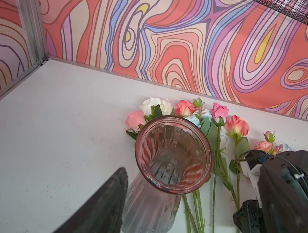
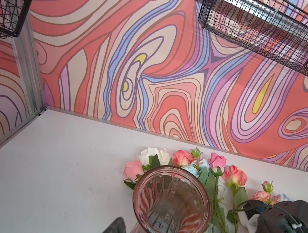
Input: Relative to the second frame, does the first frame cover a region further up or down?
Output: Down.
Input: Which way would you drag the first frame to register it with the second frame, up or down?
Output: Down.
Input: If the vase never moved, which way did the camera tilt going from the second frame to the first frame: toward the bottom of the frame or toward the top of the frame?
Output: Toward the bottom of the frame.
